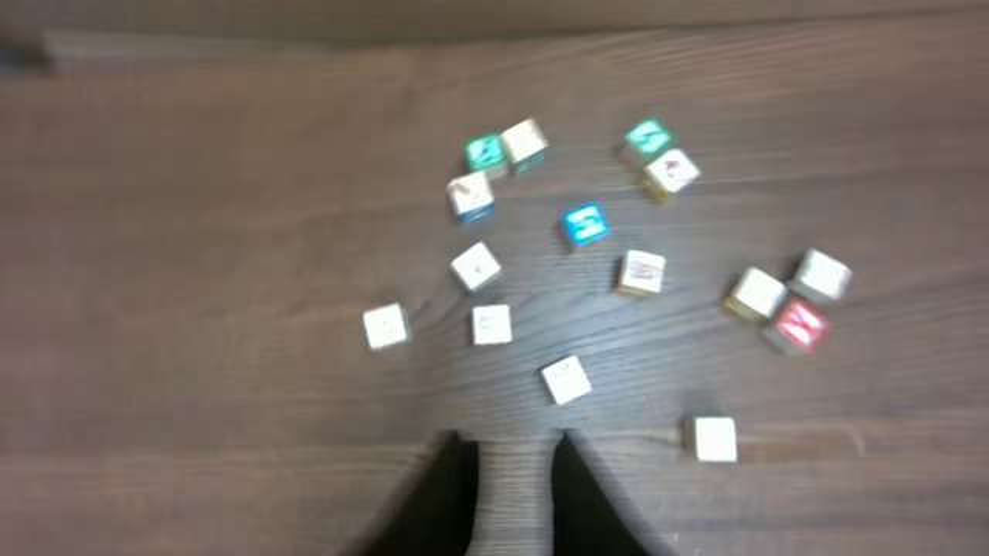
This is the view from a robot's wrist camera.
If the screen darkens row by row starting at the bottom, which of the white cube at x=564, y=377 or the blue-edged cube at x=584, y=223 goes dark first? the white cube
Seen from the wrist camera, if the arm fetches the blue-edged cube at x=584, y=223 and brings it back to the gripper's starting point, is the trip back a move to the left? yes
